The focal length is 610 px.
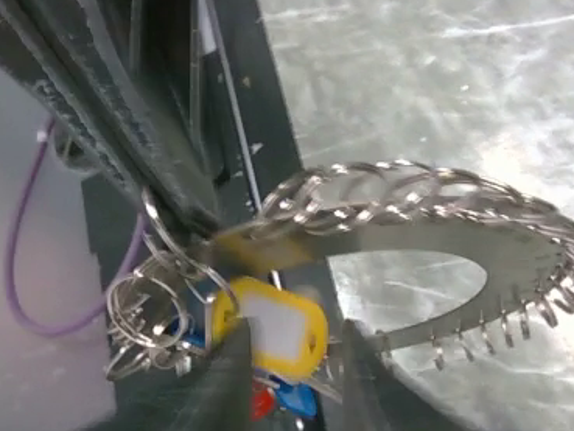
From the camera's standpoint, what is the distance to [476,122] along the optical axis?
0.387 m

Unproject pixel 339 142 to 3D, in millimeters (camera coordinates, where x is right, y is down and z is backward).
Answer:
(36, -49, -417)

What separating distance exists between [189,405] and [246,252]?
0.061 metres

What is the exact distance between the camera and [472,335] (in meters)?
0.334

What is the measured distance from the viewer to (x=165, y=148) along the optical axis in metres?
0.136

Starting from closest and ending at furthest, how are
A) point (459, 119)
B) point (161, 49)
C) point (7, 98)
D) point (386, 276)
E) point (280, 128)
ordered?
point (161, 49), point (386, 276), point (459, 119), point (280, 128), point (7, 98)

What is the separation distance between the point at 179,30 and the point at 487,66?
283 mm

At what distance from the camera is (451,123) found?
0.393 meters

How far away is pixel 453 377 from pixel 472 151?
0.462 ft

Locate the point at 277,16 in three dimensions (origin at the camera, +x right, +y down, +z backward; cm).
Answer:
(-0.7, -15.3, -48.3)

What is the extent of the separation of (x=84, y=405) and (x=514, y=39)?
0.370 metres

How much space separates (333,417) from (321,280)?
0.275ft

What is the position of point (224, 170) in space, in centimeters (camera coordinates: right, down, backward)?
(-4.4, -3.2, -44.3)

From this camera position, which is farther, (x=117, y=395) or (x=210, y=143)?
(x=210, y=143)

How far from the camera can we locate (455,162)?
1.250 feet

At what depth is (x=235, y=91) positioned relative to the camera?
0.470 meters

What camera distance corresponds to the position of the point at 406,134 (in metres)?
0.401

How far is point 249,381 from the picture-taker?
131mm

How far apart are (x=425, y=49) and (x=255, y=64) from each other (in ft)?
0.421

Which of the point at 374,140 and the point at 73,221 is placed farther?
the point at 73,221

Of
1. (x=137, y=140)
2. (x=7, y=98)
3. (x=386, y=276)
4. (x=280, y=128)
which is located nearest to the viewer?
(x=137, y=140)

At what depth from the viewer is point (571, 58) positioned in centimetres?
38.3

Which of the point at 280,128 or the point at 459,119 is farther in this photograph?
the point at 280,128
